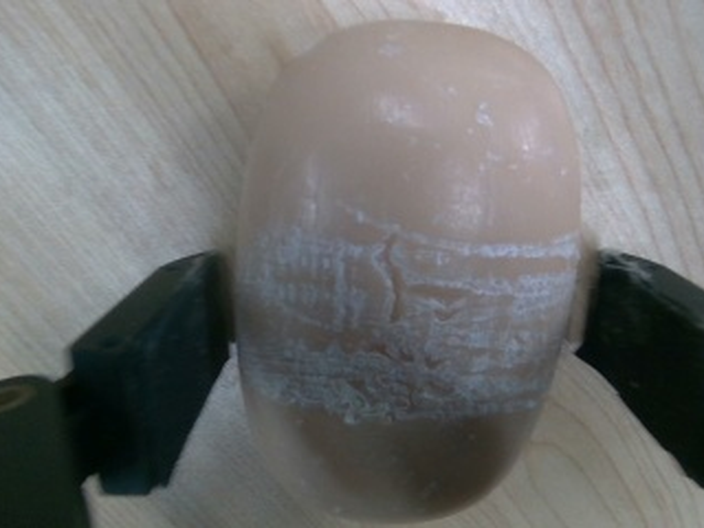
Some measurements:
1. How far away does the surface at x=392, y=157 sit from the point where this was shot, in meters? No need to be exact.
The surface at x=392, y=157 sits about 0.06 m away.
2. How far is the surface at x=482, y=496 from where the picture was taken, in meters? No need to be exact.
Somewhere near 0.08 m.
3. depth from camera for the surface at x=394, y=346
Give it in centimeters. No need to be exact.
Close to 7 cm.
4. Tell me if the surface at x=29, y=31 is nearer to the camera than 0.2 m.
Yep
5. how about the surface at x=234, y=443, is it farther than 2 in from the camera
Yep
